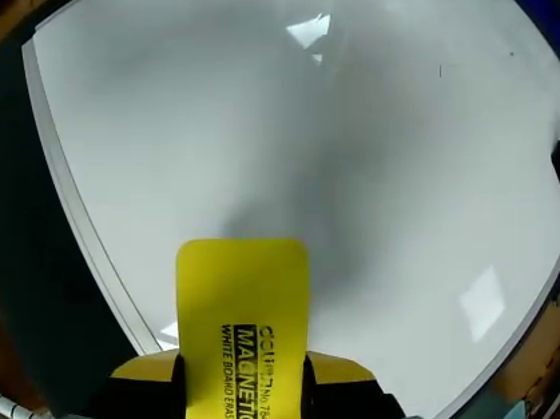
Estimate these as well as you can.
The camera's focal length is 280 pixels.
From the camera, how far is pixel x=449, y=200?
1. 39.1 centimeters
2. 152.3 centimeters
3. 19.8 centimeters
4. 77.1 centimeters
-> 3
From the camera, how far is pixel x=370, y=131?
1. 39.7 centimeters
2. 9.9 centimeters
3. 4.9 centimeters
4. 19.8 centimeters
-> 4
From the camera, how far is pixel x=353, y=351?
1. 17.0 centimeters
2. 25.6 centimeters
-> 1
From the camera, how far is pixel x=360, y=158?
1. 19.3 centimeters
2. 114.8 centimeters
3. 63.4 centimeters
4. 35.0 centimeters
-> 1
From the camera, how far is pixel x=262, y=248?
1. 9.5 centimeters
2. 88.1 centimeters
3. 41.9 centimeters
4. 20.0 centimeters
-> 1
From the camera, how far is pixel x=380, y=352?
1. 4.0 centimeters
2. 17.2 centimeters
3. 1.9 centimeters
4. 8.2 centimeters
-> 2
